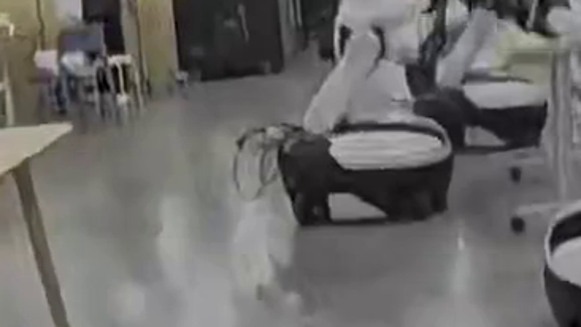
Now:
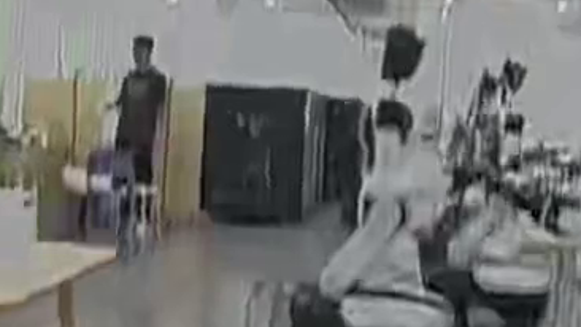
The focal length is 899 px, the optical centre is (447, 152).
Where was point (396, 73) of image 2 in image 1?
out of view
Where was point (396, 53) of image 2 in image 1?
out of view
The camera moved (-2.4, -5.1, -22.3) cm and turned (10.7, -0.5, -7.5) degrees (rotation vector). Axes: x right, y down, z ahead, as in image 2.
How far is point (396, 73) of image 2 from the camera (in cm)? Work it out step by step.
Match in image 1: out of view, so can't triangulate
Depth by eye ≈ 396.7 cm
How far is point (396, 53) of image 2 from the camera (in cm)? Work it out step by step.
Match in image 1: out of view, so can't triangulate
Depth by eye ≈ 398.6 cm
